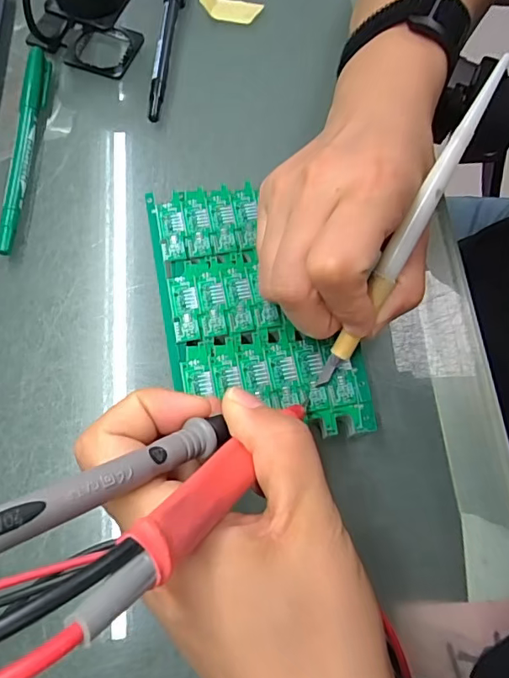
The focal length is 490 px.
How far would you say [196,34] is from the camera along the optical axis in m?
0.32

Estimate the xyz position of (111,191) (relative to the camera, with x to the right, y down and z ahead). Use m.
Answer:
(-0.083, -0.085, 0.277)

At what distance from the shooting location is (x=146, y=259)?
26.4 cm

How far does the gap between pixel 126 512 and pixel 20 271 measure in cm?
17.3

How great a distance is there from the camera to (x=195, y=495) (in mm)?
124

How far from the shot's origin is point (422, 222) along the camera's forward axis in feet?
0.66

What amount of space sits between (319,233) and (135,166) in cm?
15.2

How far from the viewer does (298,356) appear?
0.750 ft

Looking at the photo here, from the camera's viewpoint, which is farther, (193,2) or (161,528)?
(193,2)

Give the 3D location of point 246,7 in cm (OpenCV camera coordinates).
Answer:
(-0.5, -22.9, 33.1)

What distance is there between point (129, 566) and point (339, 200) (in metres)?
0.14

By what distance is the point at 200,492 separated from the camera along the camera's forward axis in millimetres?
125

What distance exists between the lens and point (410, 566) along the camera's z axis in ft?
0.72

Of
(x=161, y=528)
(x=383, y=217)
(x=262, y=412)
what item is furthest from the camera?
(x=383, y=217)

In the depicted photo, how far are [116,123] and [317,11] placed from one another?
0.17 metres

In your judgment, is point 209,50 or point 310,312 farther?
point 209,50

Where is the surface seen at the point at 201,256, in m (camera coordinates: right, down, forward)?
(-0.027, -0.042, 0.245)

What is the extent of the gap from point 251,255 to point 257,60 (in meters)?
0.16

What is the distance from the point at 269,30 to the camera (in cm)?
33.3

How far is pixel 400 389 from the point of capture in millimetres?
247

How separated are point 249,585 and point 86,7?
0.977ft

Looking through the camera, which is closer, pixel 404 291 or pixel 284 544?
pixel 284 544

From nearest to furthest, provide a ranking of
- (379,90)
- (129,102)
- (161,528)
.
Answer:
1. (161,528)
2. (379,90)
3. (129,102)
